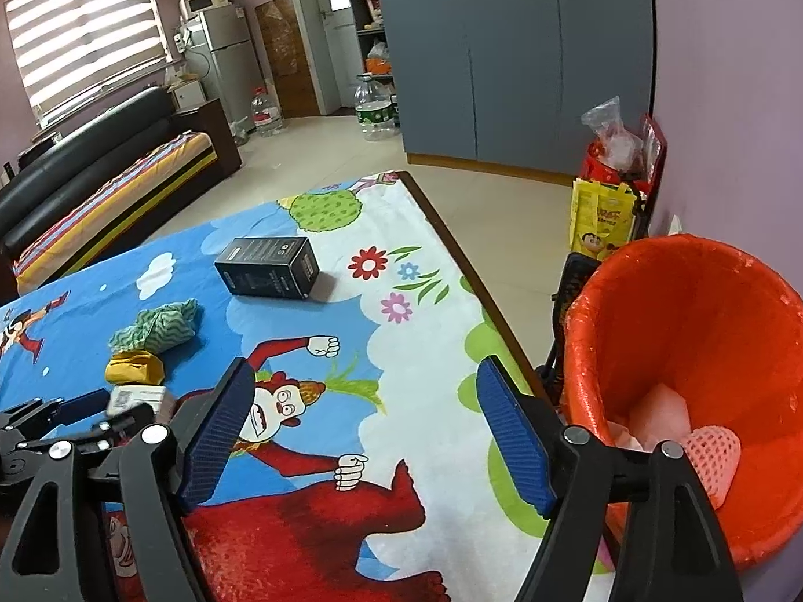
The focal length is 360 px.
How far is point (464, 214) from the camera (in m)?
1.420
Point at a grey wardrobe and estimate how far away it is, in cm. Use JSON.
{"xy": [515, 0], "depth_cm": 101.6}
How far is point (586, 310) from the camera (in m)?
0.196
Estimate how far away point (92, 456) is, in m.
0.130
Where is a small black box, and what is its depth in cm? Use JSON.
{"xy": [271, 267], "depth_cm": 28.4}
